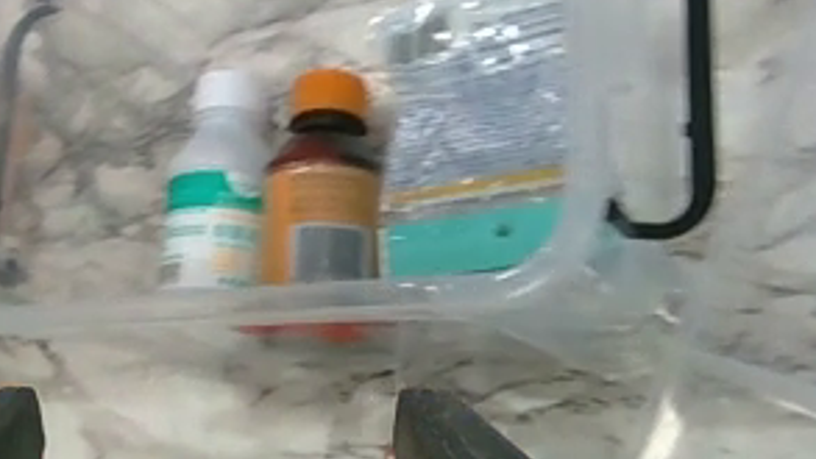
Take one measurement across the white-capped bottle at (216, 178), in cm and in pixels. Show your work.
Physical size ≈ 3.4 cm
Edges: (171, 174), (260, 183)
Size in pixels = √((260 − 171)² + (183 − 174)²) = 89 px
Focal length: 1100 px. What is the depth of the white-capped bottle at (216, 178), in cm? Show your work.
Distance = focal length × physical size / size in pixels = 1100 × 3.4 / 89 = 42.0 cm
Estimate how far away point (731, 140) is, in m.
0.35
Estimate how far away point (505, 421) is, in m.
0.37
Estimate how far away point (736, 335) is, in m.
0.34
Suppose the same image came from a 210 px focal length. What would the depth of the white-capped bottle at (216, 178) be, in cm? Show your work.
Distance = focal length × physical size / size in pixels = 210 × 3.4 / 89 = 8.0 cm
